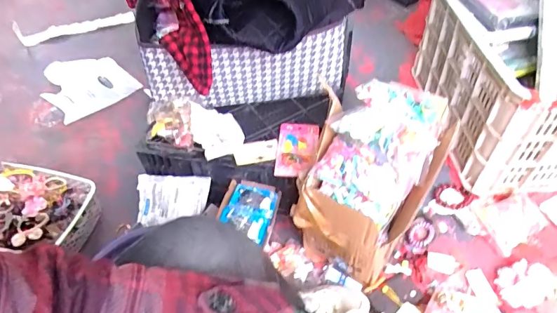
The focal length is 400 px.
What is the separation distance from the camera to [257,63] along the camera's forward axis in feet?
2.540

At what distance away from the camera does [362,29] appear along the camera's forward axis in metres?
1.450

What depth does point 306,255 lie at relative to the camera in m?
0.835

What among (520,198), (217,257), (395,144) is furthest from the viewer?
(520,198)

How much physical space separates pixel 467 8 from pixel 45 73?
1292 millimetres

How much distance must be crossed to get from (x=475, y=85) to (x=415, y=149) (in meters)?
0.358

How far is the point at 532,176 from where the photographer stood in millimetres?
910

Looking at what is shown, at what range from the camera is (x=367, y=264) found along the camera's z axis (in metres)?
0.717

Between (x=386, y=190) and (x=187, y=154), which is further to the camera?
(x=187, y=154)

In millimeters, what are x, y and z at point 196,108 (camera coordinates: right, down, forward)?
(-164, -97, 811)

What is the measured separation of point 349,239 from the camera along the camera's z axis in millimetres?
670

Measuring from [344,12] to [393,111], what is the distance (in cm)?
21.5

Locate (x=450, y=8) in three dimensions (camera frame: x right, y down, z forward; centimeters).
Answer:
(39.6, -34.1, 92.7)

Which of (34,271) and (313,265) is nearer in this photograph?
(34,271)

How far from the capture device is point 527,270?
0.778m

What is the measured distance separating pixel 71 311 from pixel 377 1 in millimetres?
1530

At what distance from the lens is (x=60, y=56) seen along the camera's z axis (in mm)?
1449

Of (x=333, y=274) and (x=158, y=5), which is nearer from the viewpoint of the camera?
(x=333, y=274)

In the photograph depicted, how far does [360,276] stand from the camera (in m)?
0.772

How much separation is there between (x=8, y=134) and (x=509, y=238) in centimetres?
136.9

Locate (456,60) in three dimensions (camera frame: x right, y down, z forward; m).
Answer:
(0.420, -0.226, 0.952)

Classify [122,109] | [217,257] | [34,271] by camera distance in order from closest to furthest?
1. [34,271]
2. [217,257]
3. [122,109]

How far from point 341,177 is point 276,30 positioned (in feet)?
0.914
